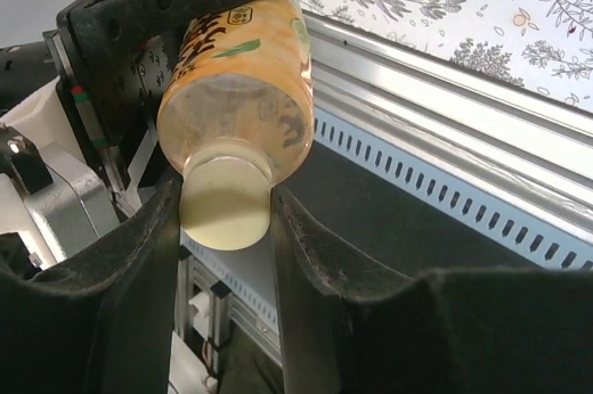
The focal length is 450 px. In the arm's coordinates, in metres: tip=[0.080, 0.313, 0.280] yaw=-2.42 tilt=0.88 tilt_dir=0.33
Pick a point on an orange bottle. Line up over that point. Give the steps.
Orange bottle: pixel (235, 73)
Where the gripper would land: (226, 192)
Offset right in the image: about -0.022 m
Offset up in the image: about 0.029 m
Image right, in the arm's axes = (cos(yaw), sin(yaw)) = (cos(-2.42), sin(-2.42)) = (-0.751, -0.661)
Image up, in the arm's axes = (-sin(yaw), cos(yaw)) = (0.661, -0.751)
Move = offset right * image right + offset up * image up = -0.022 * (-0.751, -0.661) + 0.029 * (0.661, -0.751) = (0.036, -0.007) m
Target = tip + move = (0.080, 0.313) + (0.036, -0.007) = (0.116, 0.306) m
Distance to move = sqrt(0.036^2 + (-0.007)^2) = 0.037 m
Lined up already (within 0.02 m)? 0.037 >= 0.02, so no
